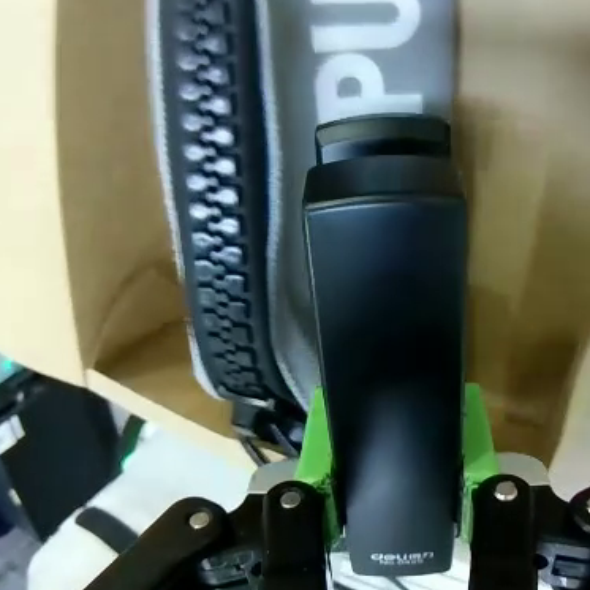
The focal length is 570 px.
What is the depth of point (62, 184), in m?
0.184
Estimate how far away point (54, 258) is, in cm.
19.6
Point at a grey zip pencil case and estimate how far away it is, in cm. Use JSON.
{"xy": [351, 19], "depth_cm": 16.8}
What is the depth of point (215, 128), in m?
0.143
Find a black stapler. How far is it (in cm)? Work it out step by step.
Position in the image: (385, 321)
Edges: (318, 349), (461, 340)
Span in the image = √((461 - 318)² + (349 - 340)²) = 143 px
Actual span ≈ 2.7 cm
Depth = focal length · actual span / span in the image = 570 · 2.7 / 143 = 10.8 cm
